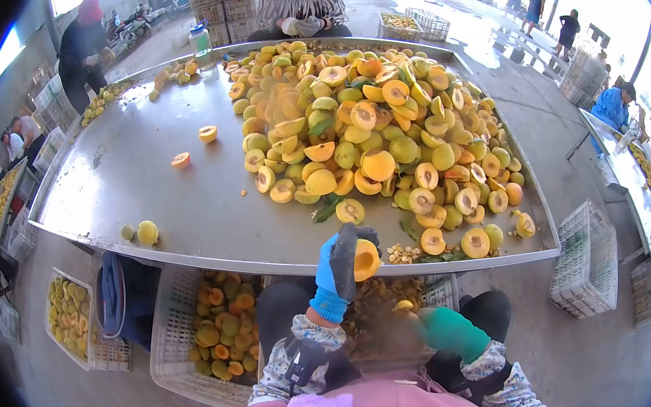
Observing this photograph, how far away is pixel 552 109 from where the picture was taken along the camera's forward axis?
57.91 inches

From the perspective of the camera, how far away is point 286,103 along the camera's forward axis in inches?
23.61

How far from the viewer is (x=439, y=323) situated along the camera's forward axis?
13.29 inches

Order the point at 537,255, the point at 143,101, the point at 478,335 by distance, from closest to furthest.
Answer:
the point at 478,335, the point at 537,255, the point at 143,101

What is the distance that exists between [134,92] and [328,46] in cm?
113.7

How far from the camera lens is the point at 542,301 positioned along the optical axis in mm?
727

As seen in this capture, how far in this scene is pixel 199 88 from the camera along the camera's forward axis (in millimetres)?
908

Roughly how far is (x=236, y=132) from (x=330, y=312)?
1.992 feet

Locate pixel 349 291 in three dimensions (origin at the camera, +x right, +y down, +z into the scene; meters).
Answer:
(0.033, 0.124, 0.328)

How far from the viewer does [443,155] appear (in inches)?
20.17

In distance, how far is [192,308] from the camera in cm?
69.2

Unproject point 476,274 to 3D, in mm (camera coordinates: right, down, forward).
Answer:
(622, 295, 840)

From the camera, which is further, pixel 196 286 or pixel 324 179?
pixel 196 286

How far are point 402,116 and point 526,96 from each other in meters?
2.22

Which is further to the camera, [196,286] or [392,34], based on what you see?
[392,34]

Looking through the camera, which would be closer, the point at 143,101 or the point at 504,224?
the point at 504,224

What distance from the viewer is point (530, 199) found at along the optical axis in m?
0.54

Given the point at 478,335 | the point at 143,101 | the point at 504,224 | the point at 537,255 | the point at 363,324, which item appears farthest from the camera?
the point at 143,101

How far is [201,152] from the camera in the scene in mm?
675

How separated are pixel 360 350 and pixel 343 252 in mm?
524

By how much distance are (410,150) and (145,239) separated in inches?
26.59

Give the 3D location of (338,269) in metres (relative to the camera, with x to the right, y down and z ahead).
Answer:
(0.017, 0.090, 0.320)

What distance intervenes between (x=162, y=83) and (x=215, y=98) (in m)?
0.46
